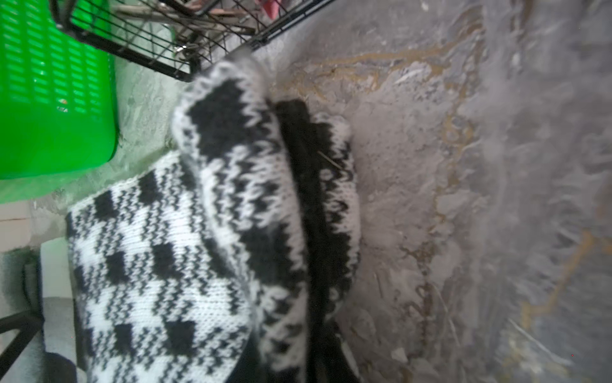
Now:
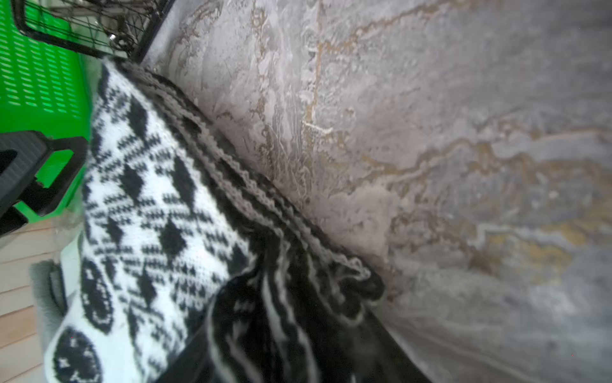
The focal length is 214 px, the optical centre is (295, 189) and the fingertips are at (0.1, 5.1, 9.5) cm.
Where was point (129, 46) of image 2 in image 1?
[196, 59]
